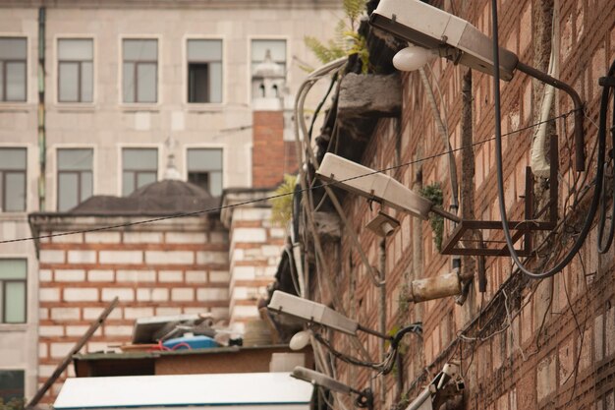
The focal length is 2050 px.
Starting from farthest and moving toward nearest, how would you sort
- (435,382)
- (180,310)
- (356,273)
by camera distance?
(180,310) > (356,273) > (435,382)

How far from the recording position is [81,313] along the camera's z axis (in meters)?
48.6

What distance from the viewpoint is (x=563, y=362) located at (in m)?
11.3

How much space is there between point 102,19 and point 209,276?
14254mm

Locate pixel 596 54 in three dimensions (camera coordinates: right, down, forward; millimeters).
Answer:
(1533, -796, 10867)

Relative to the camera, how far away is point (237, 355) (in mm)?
28391

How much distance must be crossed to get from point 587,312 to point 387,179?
4.74 m

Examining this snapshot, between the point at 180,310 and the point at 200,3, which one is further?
the point at 200,3

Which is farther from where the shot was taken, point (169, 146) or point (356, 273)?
point (169, 146)

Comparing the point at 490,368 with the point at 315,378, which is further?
the point at 315,378

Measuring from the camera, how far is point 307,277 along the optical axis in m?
29.2

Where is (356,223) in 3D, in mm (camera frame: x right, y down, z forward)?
(560, 215, 23609)

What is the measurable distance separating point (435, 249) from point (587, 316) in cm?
627

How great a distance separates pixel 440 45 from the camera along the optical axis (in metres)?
12.3

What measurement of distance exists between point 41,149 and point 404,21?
47501 millimetres

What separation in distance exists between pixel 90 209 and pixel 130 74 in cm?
1145

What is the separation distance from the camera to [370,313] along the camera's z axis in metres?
22.7

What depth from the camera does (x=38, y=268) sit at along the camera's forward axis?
51.9m

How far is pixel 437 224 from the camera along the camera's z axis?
16.4 metres

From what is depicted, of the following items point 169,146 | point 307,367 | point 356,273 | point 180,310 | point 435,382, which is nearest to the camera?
point 435,382

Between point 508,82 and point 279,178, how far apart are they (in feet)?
108

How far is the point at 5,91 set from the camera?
5975cm

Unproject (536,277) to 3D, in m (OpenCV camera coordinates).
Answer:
(1.21, 0.38, 10.85)
